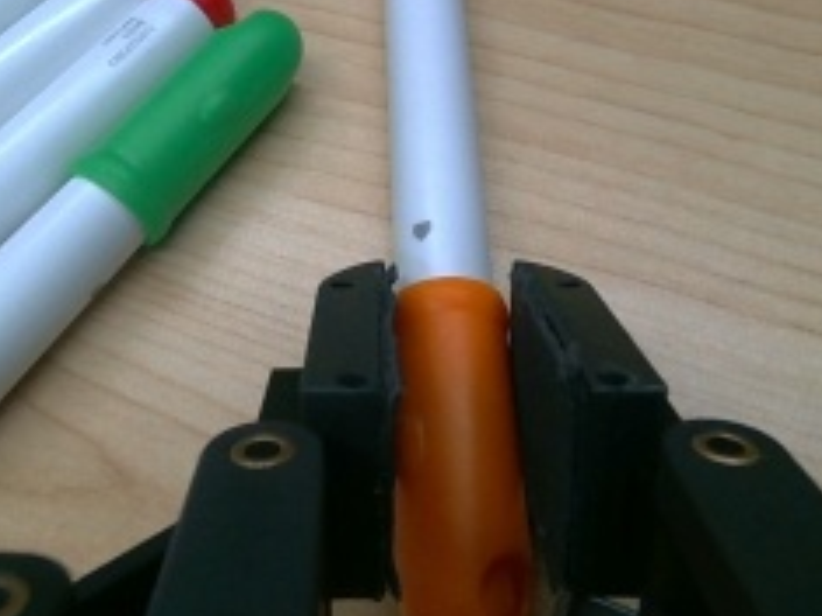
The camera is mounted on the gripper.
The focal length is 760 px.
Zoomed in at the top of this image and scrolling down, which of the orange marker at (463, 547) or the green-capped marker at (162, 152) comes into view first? the green-capped marker
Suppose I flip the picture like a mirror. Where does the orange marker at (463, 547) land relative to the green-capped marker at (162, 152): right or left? left
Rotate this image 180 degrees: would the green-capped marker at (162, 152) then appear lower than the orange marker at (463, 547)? yes
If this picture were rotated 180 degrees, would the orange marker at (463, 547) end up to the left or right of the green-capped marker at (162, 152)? left
